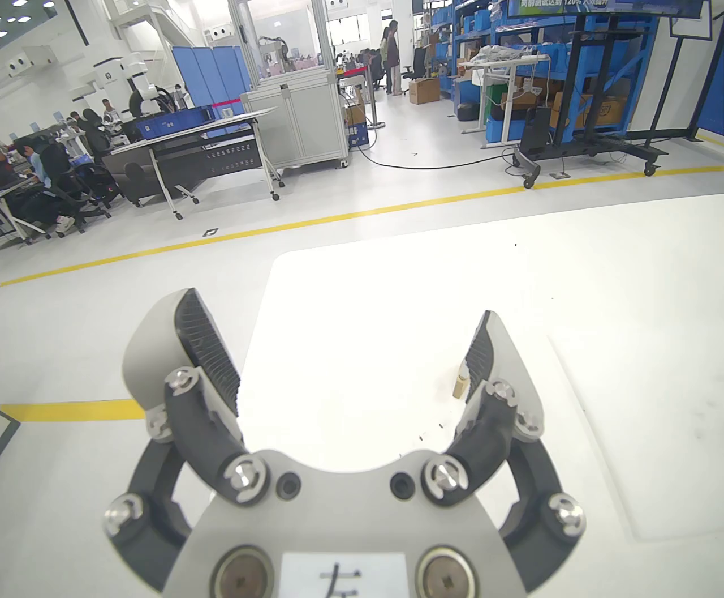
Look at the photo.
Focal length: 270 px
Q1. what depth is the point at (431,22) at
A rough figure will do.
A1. 473 cm.

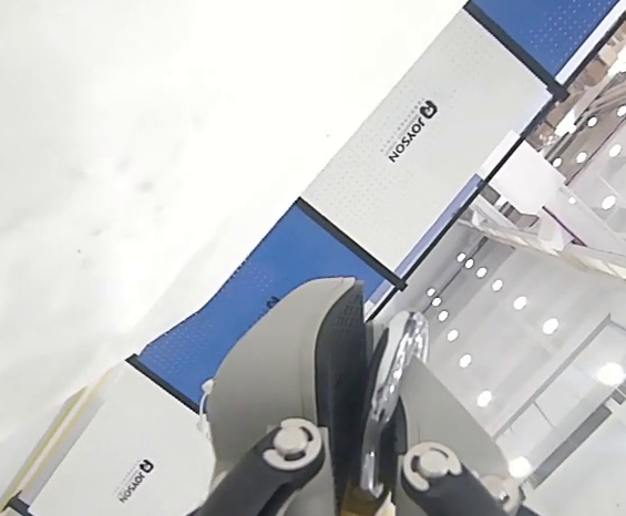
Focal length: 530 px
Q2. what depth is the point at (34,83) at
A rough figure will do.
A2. 12 cm.

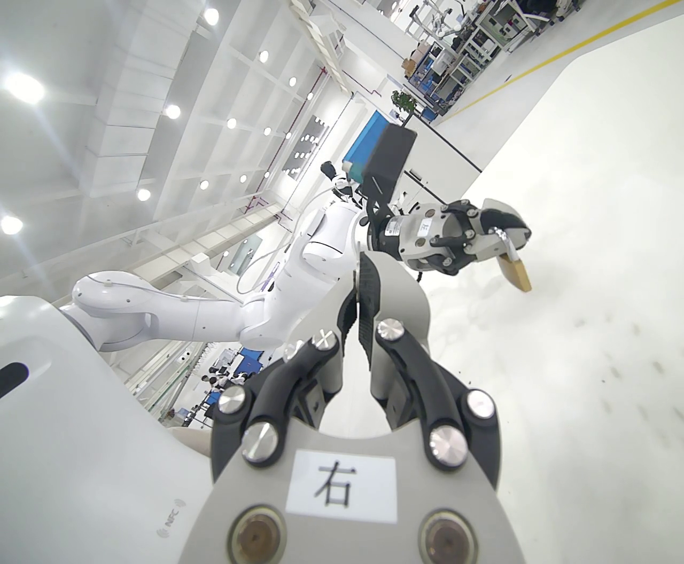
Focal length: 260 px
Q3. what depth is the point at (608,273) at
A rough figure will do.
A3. 20 cm.

